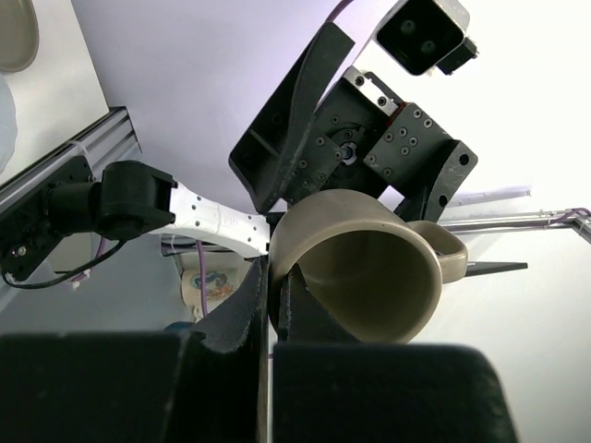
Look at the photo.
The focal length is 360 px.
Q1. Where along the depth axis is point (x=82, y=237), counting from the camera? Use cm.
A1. 50.4 centimeters.

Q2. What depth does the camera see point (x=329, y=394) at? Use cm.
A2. 3.0 centimeters.

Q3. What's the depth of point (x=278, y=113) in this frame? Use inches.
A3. 8.3 inches.

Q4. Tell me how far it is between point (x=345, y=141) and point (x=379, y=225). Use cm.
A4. 13.2 centimeters.

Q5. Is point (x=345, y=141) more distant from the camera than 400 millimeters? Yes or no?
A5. No.

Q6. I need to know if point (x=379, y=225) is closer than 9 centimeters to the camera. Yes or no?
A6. No.

